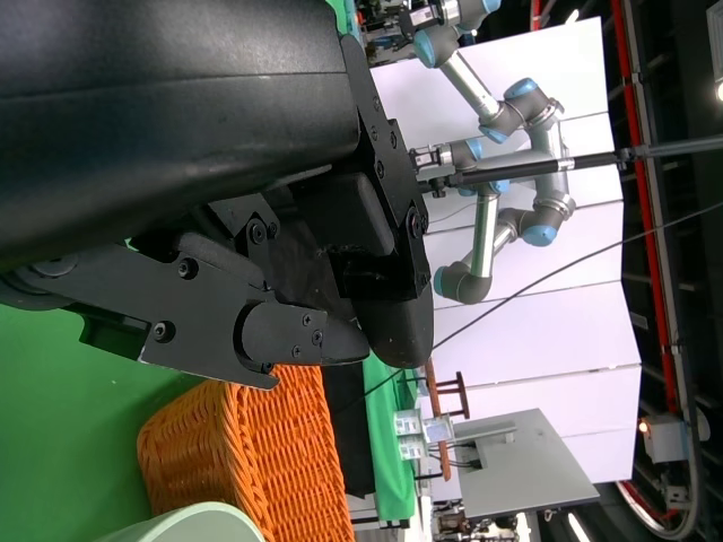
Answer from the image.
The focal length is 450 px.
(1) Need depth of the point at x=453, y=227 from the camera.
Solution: 2.06 m
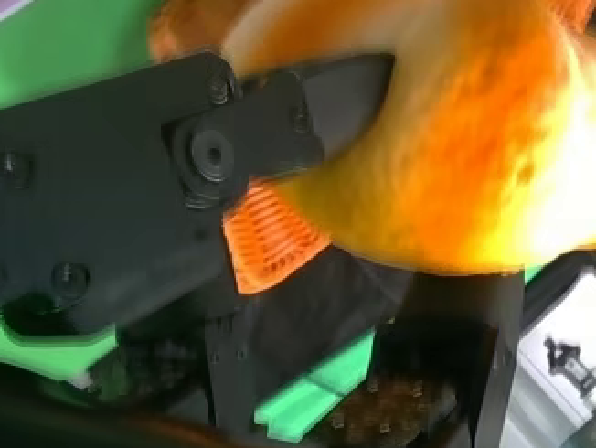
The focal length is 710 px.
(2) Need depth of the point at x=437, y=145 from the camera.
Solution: 0.10 m
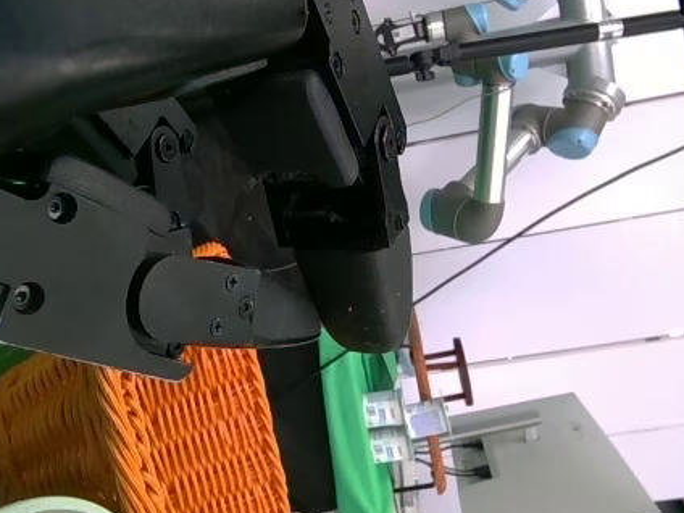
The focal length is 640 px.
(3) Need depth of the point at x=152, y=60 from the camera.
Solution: 0.07 m
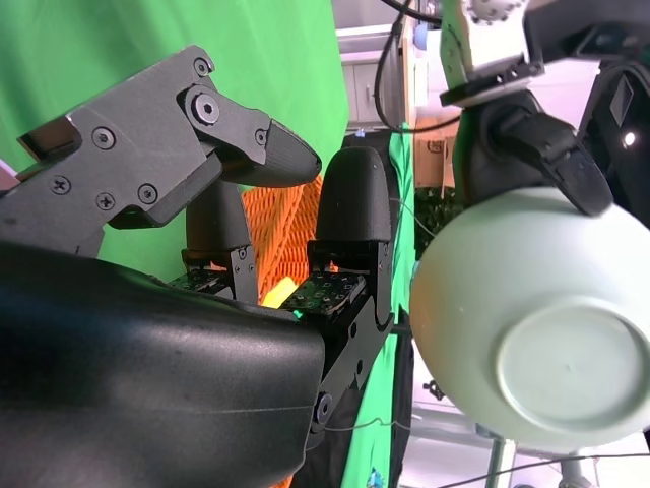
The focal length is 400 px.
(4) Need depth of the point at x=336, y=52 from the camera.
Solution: 0.81 m
